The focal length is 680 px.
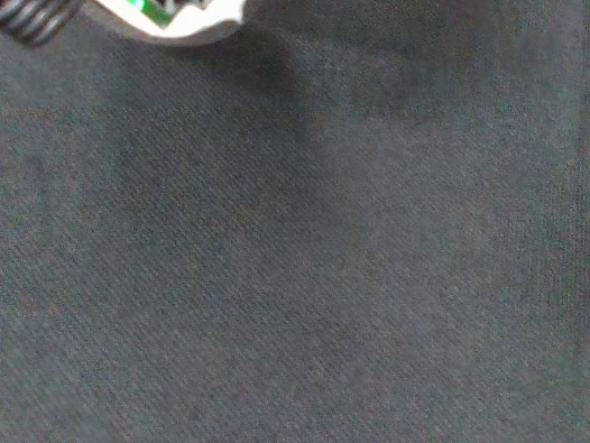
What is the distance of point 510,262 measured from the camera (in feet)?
0.38

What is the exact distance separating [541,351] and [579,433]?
0.01 meters

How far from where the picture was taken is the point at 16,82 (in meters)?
0.12

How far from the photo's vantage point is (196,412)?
100mm

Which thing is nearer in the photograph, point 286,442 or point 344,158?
point 286,442

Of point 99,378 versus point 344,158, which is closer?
point 99,378

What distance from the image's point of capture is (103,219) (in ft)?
0.36

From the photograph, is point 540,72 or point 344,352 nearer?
point 344,352

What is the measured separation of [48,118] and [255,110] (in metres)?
0.04

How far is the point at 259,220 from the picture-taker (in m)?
0.11

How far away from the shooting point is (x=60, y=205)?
4.36 inches

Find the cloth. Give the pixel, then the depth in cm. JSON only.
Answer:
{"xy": [330, 298], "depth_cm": 11.0}

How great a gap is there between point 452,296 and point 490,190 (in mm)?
22

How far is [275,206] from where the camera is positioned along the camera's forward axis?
116 millimetres

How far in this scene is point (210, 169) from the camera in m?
0.12

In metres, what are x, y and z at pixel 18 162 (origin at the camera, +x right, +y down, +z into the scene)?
(-0.045, -0.010, 0.113)

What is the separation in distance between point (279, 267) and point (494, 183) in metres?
0.04

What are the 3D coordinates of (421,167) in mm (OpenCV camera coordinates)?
(23, -10, 123)
